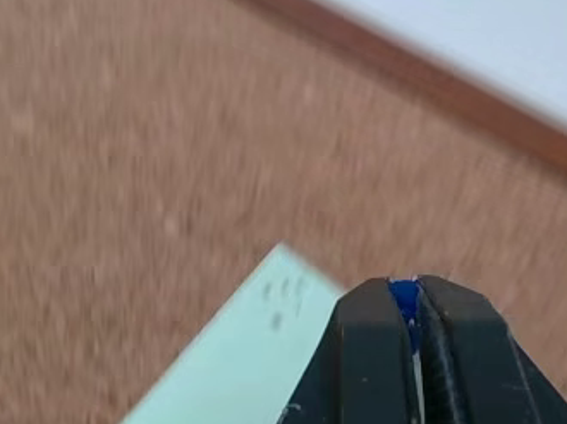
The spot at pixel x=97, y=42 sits 20 cm from the camera.
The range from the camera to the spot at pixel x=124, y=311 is 14 cm.
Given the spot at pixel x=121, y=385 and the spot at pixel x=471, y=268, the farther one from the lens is the spot at pixel x=471, y=268.
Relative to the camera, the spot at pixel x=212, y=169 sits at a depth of 17 cm.
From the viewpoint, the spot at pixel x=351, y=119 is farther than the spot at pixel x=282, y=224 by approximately 3 cm.
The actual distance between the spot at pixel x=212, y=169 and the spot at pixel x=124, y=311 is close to 4 cm.
